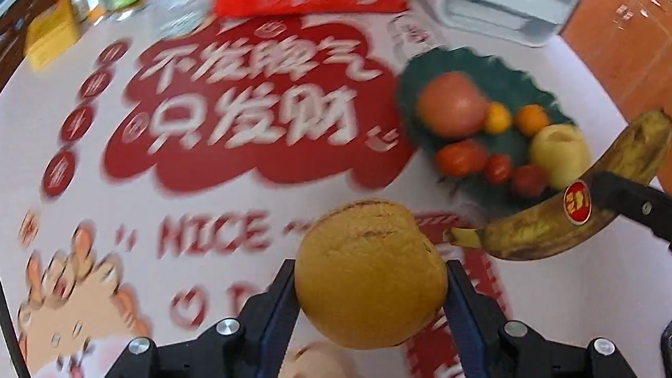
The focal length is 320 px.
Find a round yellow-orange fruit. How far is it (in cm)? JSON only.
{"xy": [370, 279], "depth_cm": 8.6}
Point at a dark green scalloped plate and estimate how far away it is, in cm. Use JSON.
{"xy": [504, 85], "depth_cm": 36.6}
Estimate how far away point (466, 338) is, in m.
0.079
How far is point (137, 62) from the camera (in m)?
0.299
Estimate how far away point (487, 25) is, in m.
0.449
